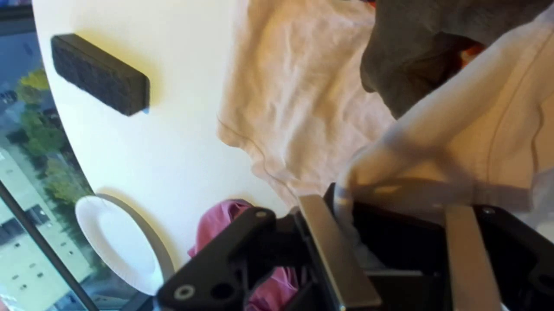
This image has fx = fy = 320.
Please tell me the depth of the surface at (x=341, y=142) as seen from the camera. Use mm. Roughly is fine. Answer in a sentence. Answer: The surface at (x=341, y=142) sits about 262 mm away.
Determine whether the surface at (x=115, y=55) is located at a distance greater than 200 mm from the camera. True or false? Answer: True
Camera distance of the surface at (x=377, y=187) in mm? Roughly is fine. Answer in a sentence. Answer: That's 128 mm.
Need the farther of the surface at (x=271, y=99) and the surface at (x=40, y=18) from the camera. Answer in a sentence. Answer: I'd go with the surface at (x=40, y=18).
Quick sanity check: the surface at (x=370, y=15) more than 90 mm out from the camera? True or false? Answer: True
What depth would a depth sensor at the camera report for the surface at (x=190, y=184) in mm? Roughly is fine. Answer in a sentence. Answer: I'd say 420 mm.
